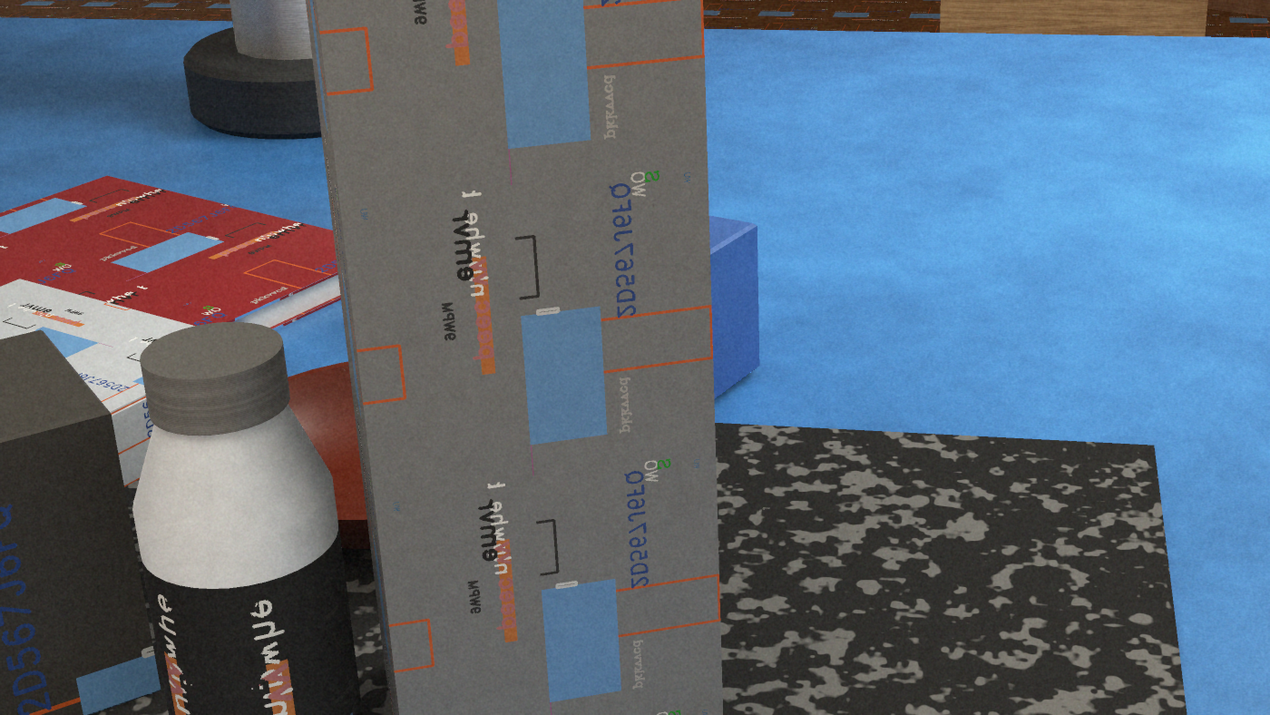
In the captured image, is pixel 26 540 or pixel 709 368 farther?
pixel 26 540

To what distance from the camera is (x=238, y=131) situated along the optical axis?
92.2cm

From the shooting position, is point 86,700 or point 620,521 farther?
point 86,700

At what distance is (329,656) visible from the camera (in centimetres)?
40.4

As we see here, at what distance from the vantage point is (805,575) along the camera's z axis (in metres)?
0.51

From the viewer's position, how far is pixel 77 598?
44.8cm

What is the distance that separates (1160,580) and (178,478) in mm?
270

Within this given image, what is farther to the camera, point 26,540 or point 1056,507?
point 1056,507

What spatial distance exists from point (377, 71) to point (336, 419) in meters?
0.26

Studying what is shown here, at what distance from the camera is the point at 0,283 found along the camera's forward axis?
2.355ft

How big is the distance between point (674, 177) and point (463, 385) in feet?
0.20

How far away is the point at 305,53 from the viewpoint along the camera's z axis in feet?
3.04

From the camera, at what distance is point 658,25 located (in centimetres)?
34.9

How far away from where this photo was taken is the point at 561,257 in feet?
1.19

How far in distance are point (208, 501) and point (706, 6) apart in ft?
13.16

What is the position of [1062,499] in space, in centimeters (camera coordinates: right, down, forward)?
(12.8, 4.3, 54.2)

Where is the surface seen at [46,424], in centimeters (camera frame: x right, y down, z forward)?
(-14.0, 1.6, 43.1)
